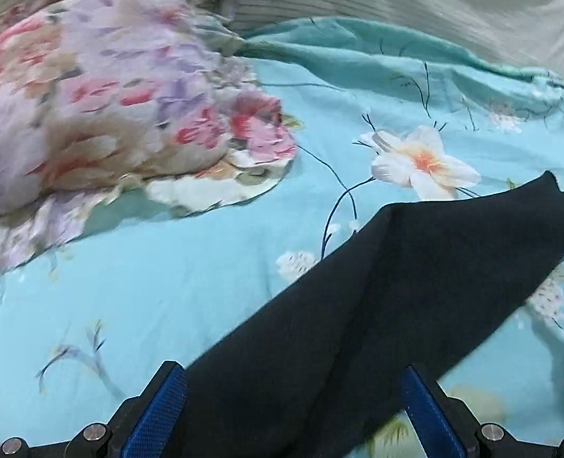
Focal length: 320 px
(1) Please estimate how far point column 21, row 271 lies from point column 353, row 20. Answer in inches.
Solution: Approximately 16.8 in
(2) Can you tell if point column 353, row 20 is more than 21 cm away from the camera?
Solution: Yes
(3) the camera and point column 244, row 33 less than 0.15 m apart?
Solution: No
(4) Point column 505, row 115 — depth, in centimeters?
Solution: Approximately 36.8 cm
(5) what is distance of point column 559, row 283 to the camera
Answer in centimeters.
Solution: Approximately 18.8 cm
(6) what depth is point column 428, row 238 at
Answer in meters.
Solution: Approximately 0.206 m
